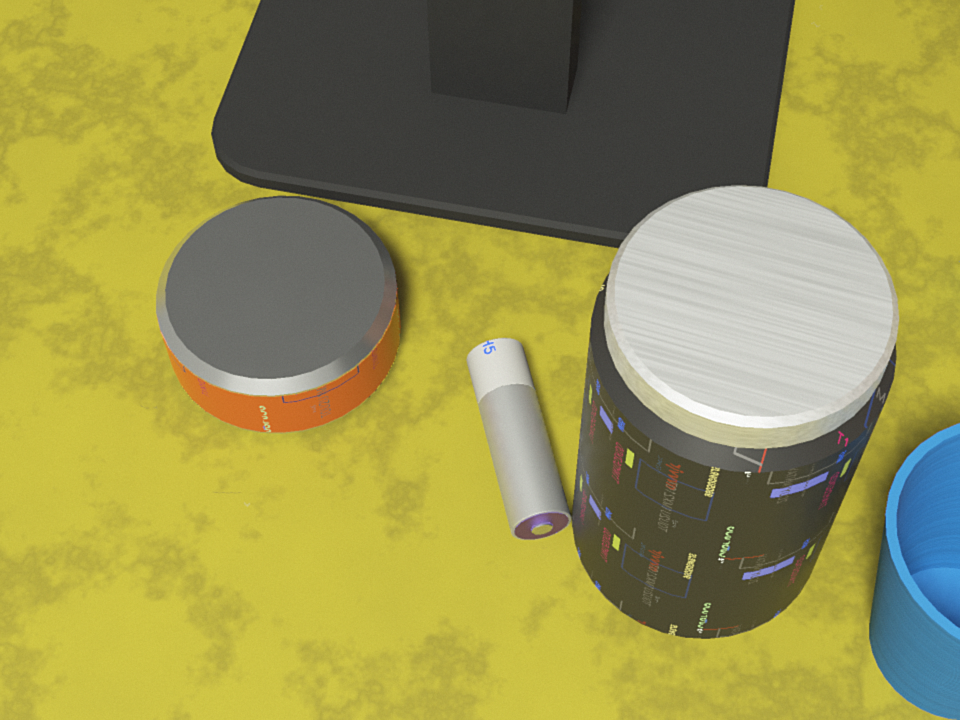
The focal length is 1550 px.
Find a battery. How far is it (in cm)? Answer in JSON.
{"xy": [518, 440], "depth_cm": 52.8}
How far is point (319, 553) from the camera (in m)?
0.529
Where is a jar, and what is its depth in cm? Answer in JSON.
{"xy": [727, 405], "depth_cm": 39.3}
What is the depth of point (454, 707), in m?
0.500
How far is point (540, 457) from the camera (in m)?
0.525
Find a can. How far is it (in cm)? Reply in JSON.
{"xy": [280, 313], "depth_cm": 53.8}
